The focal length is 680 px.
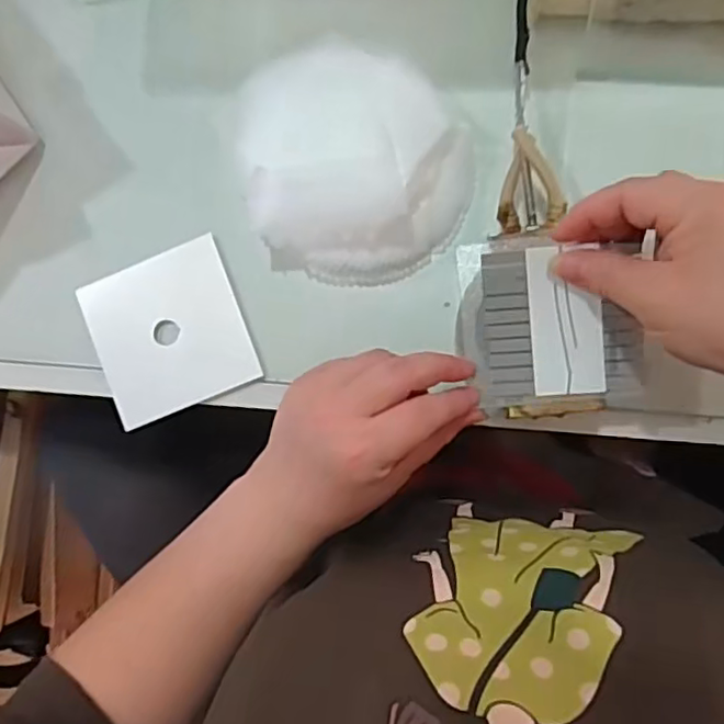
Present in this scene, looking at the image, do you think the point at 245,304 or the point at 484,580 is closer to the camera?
the point at 484,580

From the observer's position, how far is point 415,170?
15.11 inches

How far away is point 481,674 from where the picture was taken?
25.9 centimetres

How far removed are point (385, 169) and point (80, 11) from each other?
25.2 cm

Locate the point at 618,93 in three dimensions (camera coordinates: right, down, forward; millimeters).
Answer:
(155, -162, 412)

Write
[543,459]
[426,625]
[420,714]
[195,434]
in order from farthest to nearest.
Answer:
[543,459] > [195,434] > [426,625] > [420,714]

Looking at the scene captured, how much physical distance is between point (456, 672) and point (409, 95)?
300 mm

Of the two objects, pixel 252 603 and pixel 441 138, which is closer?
pixel 252 603

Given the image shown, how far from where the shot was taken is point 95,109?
45.1cm

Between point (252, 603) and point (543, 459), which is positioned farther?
point (543, 459)

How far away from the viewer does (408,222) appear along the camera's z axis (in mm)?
400

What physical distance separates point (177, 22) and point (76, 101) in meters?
0.085

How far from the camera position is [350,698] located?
0.256 metres

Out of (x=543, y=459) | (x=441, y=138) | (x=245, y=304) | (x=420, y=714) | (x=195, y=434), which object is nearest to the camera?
(x=420, y=714)

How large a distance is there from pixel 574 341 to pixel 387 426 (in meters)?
0.109

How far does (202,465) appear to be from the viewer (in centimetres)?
51.9

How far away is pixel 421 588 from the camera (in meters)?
0.301

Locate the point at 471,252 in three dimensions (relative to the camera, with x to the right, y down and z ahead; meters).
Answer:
(0.060, -0.060, 0.371)

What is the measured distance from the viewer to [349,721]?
0.248 metres

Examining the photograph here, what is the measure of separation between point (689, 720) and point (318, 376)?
0.218 meters

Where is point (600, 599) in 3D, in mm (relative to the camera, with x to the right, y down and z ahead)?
(99, 99, 283)

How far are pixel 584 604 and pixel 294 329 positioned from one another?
9.13 inches

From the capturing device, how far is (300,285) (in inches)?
16.93
